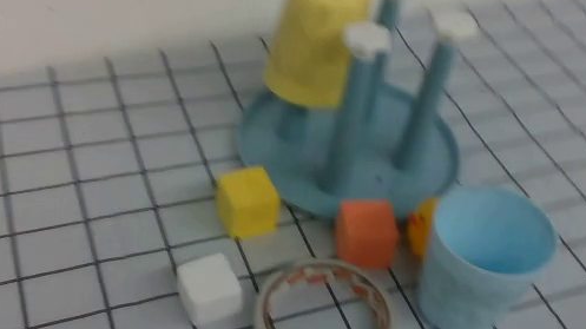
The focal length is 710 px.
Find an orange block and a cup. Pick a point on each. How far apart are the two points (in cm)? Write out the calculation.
Orange block: at (367, 225), depth ≈ 49.6 cm
Cup: at (492, 241), depth ≈ 48.3 cm
Gap across the image ≈ 8.4 cm
Depth gap = 49.6 − 48.3 = 1.3 cm
Straight-line distance = √(gap across the image² + depth gap²) = √(8.4² + 1.3²) = 8.5 cm
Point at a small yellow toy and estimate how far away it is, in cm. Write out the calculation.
Pixel: (245, 192)
Edge pixels: (239, 169), (256, 235)
Size in pixels = √((256 − 239)² + (235 − 169)²) = 68 px
Physical size ≈ 4.9 cm
Depth = focal length × physical size ÷ size in pixels = 710 × 4.9 ÷ 68 = 51.2 cm
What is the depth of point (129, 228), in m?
0.52
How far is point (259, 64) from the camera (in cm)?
68.0
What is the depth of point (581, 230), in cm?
58.3
